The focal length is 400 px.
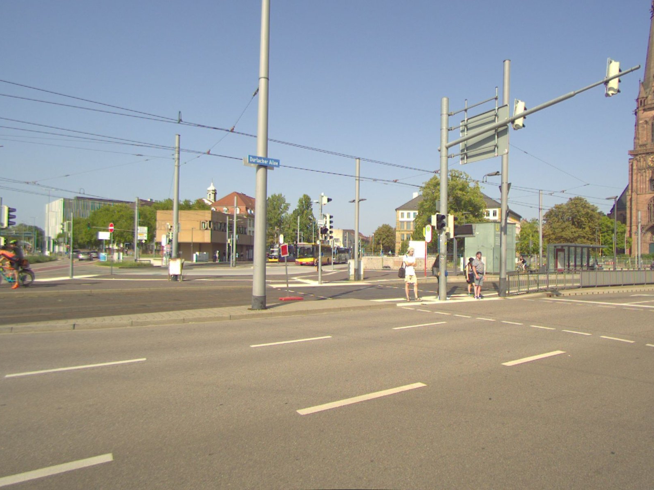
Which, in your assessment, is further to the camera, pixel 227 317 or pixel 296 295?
pixel 296 295

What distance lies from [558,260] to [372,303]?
32.2 metres

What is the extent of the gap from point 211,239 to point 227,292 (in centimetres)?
4881

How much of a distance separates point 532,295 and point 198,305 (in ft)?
38.9

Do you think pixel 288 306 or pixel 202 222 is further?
pixel 202 222

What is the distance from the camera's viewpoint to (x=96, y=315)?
911 cm

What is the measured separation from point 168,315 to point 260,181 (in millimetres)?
3905

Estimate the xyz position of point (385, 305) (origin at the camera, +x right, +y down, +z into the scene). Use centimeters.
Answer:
(165, 163, 1122)

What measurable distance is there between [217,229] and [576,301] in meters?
57.7

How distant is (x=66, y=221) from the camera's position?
950 inches

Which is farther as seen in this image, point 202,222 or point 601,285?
point 202,222

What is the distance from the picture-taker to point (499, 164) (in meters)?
15.6

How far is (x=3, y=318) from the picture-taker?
9.41 meters

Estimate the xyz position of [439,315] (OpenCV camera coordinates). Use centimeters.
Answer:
(264, 160, 926)

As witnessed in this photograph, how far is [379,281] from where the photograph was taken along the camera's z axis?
22.4 meters

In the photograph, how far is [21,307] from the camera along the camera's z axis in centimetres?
1136

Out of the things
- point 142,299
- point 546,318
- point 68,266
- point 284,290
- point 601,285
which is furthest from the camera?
point 68,266

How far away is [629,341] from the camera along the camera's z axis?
20.8 ft

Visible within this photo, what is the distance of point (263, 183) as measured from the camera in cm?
1080

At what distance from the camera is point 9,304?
11.7 m

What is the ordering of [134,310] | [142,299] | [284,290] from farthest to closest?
[284,290] → [142,299] → [134,310]

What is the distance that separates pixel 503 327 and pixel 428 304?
413cm

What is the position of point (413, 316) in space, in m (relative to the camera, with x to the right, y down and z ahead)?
(2.04, 1.62, 9.31)
